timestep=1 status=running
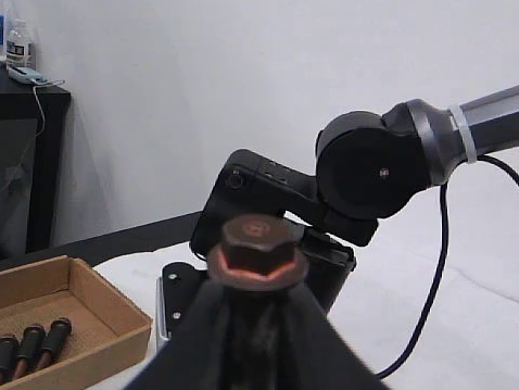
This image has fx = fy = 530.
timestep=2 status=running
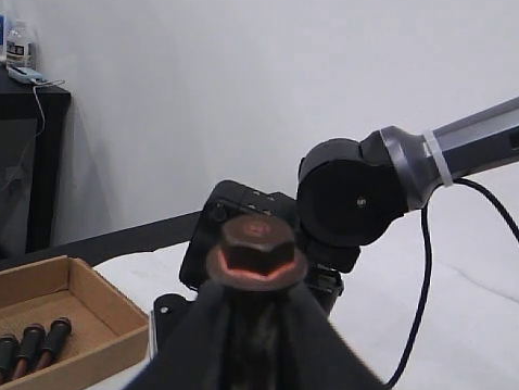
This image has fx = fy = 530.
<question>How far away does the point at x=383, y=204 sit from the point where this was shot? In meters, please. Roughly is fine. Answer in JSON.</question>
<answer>{"result_m": 0.34}</answer>
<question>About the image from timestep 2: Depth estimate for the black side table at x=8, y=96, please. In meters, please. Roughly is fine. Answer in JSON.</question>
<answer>{"result_m": 1.31}</answer>
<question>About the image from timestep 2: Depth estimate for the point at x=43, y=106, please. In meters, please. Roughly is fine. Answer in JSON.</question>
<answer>{"result_m": 1.41}</answer>
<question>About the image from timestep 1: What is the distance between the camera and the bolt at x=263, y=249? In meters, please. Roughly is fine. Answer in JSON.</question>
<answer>{"result_m": 0.10}</answer>
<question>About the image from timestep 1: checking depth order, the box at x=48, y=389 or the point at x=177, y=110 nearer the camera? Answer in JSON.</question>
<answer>{"result": "box at x=48, y=389"}</answer>
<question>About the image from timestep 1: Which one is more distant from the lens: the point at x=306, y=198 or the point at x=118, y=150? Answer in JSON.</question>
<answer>{"result": "point at x=118, y=150"}</answer>
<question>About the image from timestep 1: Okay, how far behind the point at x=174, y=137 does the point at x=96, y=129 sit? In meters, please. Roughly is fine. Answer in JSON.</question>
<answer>{"result_m": 0.22}</answer>
